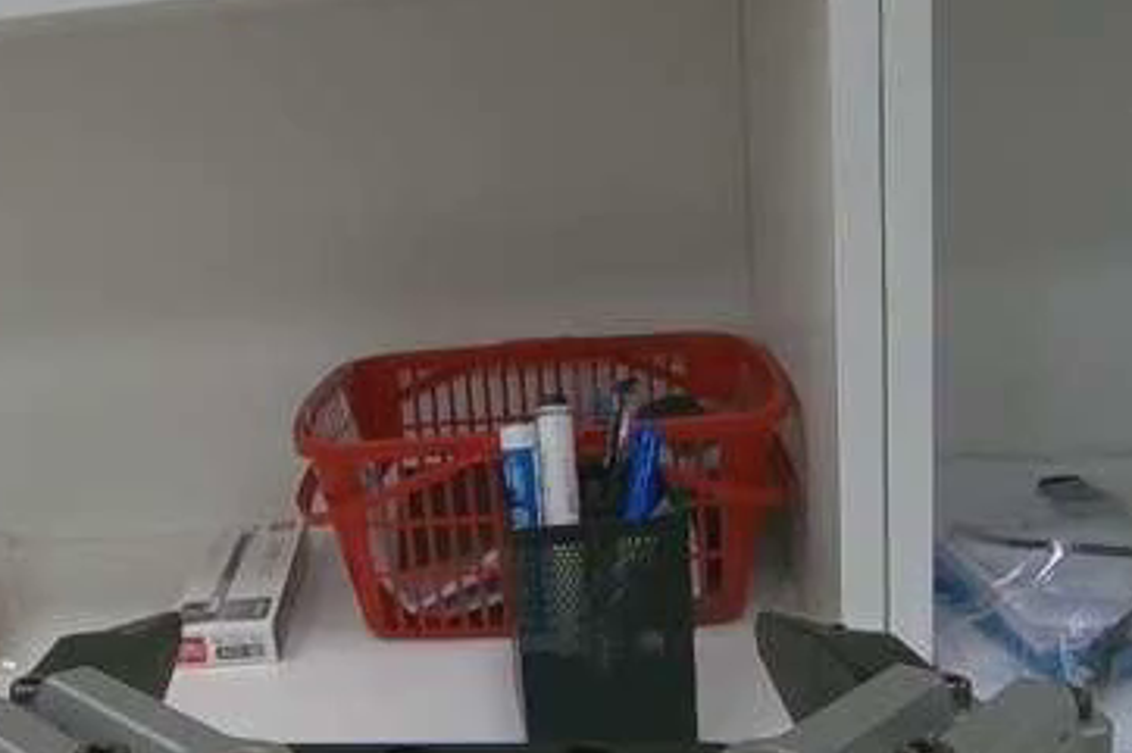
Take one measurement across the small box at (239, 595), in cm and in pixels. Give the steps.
Actual span ~ 5.9 cm
Endpoints: (186, 595), (292, 595)
Span in pixels = 292 - 186 = 106 px
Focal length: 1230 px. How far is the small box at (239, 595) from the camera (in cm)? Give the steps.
Distance from the camera = focal length * actual span / span in pixels = 1230 * 5.9 / 106 = 68.5 cm
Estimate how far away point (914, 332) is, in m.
0.494
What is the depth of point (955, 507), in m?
0.647
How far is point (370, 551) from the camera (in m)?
0.620
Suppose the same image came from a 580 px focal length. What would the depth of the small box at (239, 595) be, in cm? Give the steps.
Distance from the camera = focal length * actual span / span in pixels = 580 * 5.9 / 106 = 32.3 cm
